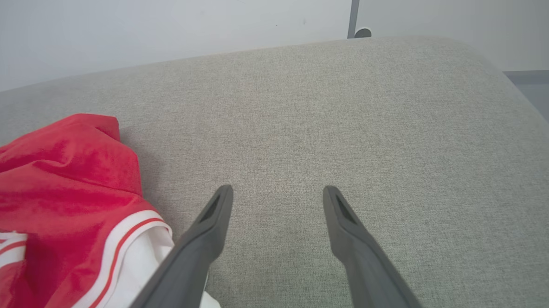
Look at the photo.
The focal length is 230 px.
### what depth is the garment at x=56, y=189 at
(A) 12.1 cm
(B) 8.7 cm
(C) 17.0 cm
C

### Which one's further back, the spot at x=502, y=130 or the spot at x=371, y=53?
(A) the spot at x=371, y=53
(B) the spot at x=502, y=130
A

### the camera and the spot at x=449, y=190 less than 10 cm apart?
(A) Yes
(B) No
B

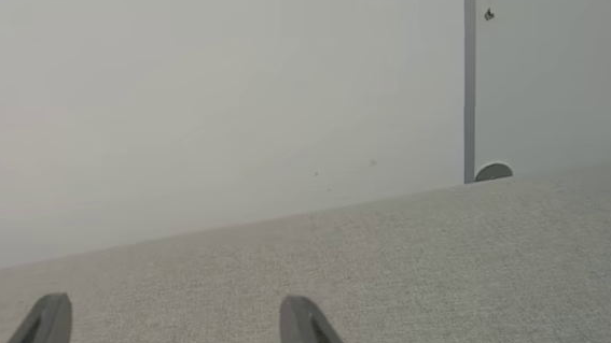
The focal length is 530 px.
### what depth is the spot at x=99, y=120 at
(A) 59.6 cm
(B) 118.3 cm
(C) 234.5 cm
A

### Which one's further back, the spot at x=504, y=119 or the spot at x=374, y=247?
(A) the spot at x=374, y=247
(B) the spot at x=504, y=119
B

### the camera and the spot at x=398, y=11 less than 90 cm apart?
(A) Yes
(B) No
A

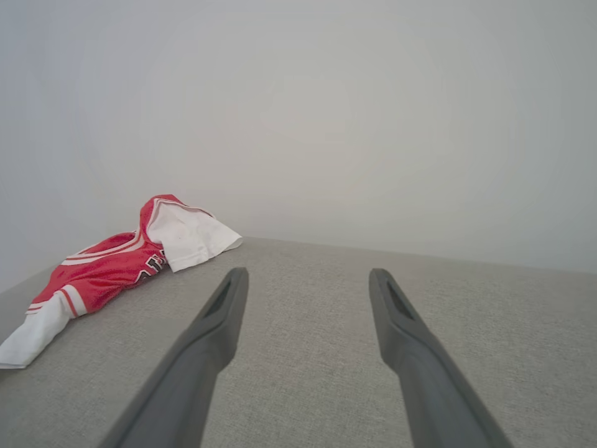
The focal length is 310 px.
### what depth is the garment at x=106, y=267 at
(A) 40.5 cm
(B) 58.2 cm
A

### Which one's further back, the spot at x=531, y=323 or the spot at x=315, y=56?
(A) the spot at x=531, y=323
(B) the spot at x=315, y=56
B

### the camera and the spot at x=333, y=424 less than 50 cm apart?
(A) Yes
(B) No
A

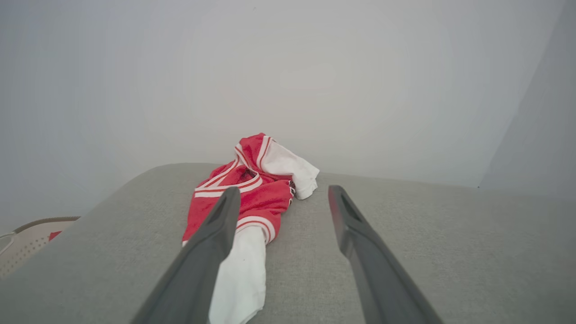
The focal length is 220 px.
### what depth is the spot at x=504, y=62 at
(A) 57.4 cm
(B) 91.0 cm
A

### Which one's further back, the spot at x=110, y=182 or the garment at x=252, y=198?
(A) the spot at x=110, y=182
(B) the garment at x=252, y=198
A

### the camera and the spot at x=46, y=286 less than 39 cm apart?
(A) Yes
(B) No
A

